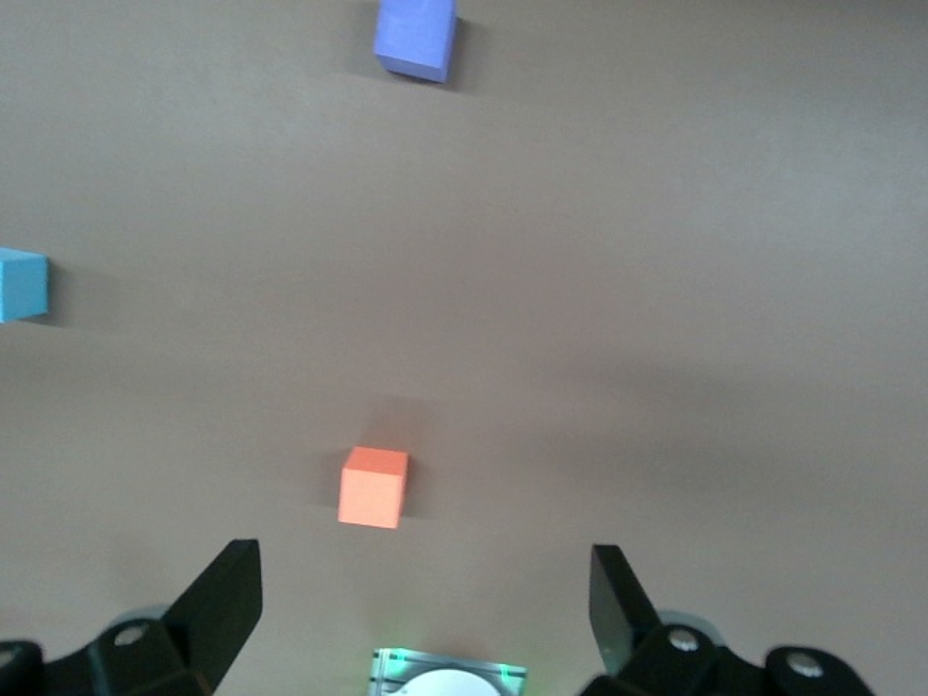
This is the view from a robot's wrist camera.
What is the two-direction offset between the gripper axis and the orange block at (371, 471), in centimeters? Left 8.5 centimeters / down 11.6 centimeters
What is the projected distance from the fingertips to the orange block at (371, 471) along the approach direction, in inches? Roughly 16.3 inches
